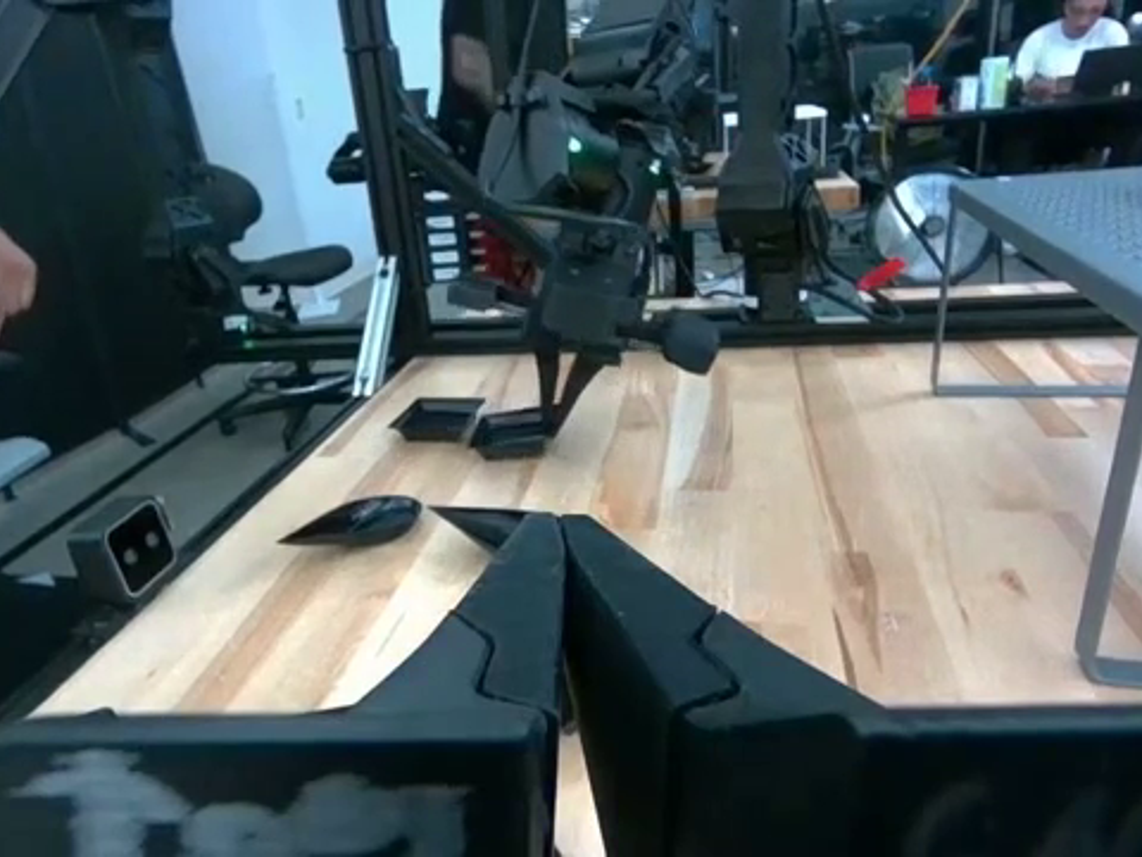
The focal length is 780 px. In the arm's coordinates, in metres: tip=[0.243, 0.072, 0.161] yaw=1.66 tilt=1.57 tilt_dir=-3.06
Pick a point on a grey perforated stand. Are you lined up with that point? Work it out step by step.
Grey perforated stand: at (1140, 234)
Going straight down, the gripper lands: below the picture
Error right in the picture: about 0.266 m
Error up in the picture: about 0.243 m
Picture right, in the arm's axes = (cos(yaw), sin(yaw)) = (cos(1.66), sin(1.66)) = (-0.089, 0.996)
Picture up, in the arm's axes = (-sin(yaw), cos(yaw)) = (-0.996, -0.089)
Move = error right * picture right + error up * picture up = 0.266 * (-0.089, 0.996) + 0.243 * (-0.996, -0.089) = (-0.266, 0.243) m
New position = tip + move = (0.243, 0.072) + (-0.266, 0.243) = (-0.023, 0.315) m
Length of the move = sqrt((-0.266)^2 + 0.243^2) = 0.360 m
Lined up (within 0.02 m)? 0.360 >= 0.02, so no
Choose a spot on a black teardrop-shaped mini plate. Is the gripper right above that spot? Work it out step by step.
Black teardrop-shaped mini plate: at (369, 522)
Going straight down, the gripper lands: below the picture
Error right in the picture: about -0.115 m
Error up in the picture: about 0.324 m
Picture right, in the arm's axes = (cos(yaw), sin(yaw)) = (cos(1.66), sin(1.66)) = (-0.089, 0.996)
Picture up, in the arm's axes = (-sin(yaw), cos(yaw)) = (-0.996, -0.089)
Move = error right * picture right + error up * picture up = -0.115 * (-0.089, 0.996) + 0.324 * (-0.996, -0.089) = (-0.312, -0.143) m
New position = tip + move = (0.243, 0.072) + (-0.312, -0.143) = (-0.069, -0.071) m
Length of the move = sqrt((-0.312)^2 + (-0.143)^2) = 0.343 m
Lined up (within 0.02 m)? 0.343 >= 0.02, so no
